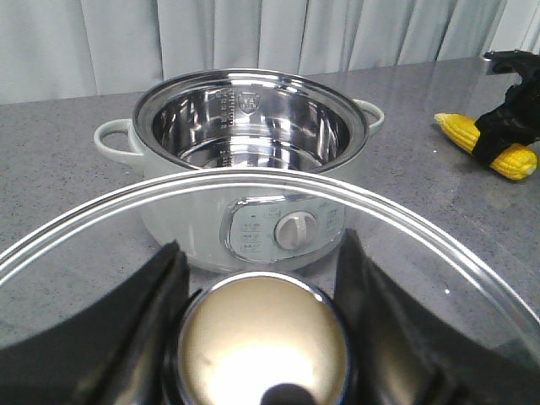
**Question:** If this photo were flipped vertically, which side would the corn be on, left or right?
**Answer:** right

**Question:** If the round lid knob started tipping sideways toward the corn, which side of the round lid knob, left or right as the camera sees it, would need a brace?
**Answer:** right

**Question:** If they were exactly equal in size, which would fill more of the frame: the corn or the round lid knob?
**Answer:** the round lid knob

